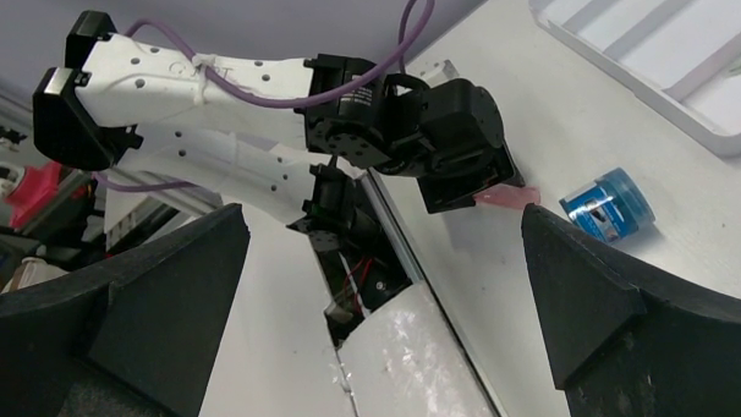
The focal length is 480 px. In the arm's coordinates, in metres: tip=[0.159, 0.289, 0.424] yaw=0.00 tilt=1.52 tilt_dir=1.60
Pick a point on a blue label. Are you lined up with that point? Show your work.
Blue label: pixel (593, 212)
Spot straight below the gripper: (619, 406)
Gap right in the picture ≈ 0.027 m, ignoring height (the point only appears left of the landing spot because of the viewpoint)
Gap up in the picture ≈ 0.160 m
Picture right, in the arm's axes = (cos(yaw), sin(yaw)) = (cos(0.00), sin(0.00)) = (1.000, 0.000)
Picture up, in the arm's axes = (-sin(yaw), cos(yaw)) = (0.000, 1.000)
Move = gap right · picture right + gap up · picture up = 0.027 · (1.000, 0.000) + 0.160 · (0.000, 1.000) = (0.027, 0.160) m
Target = tip + move = (0.159, 0.289) + (0.027, 0.160) = (0.186, 0.449) m
Length of the move = √(0.027² + 0.160²) = 0.162 m
Lined up (within 0.02 m)? 0.162 ≥ 0.02, so no
